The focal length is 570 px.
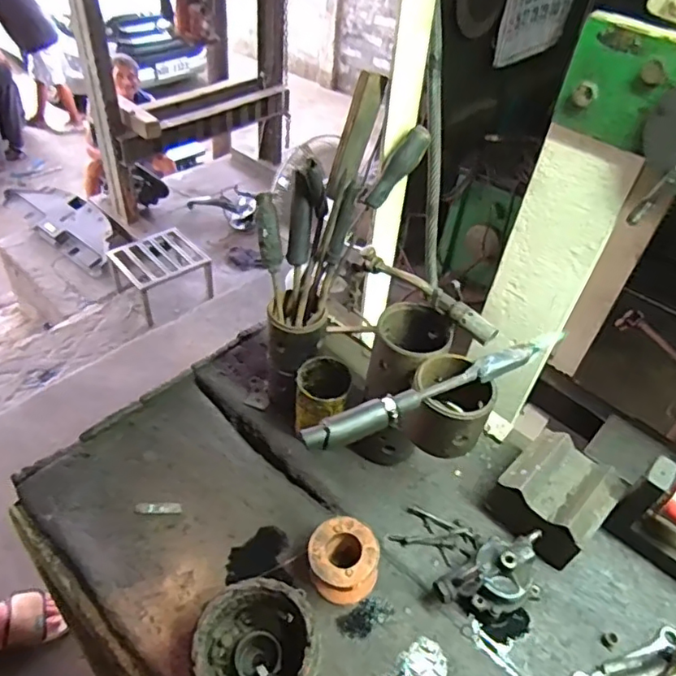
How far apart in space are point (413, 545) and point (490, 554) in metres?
0.102

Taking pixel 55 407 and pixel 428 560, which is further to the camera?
pixel 55 407

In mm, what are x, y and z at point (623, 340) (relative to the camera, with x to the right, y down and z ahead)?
(1108, 11, 2209)

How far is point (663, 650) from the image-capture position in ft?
2.138

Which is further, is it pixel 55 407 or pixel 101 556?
pixel 55 407

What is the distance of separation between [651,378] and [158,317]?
2040 millimetres

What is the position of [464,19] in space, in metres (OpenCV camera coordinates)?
(0.422, -1.065, 1.903)

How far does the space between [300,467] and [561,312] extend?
17.76 inches

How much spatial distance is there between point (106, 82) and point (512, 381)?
2.293 metres

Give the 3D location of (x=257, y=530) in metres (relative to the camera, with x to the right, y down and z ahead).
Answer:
(-0.103, 0.249, 0.735)

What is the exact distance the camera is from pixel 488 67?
221.1cm

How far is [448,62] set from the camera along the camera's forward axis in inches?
83.67

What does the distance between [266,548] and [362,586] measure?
12.8 cm

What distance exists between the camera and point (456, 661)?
64.7 centimetres

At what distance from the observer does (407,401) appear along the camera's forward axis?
58.2 centimetres

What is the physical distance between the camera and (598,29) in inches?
24.78

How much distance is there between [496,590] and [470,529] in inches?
4.36

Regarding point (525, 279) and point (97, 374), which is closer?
point (525, 279)

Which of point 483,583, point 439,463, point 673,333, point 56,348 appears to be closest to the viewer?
point 483,583

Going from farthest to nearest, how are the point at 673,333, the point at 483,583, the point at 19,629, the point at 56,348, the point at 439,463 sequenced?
the point at 56,348 > the point at 673,333 > the point at 19,629 > the point at 439,463 > the point at 483,583

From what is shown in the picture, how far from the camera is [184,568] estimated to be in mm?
700

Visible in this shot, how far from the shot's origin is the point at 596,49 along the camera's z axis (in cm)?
63.8

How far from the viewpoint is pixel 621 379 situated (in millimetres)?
2233
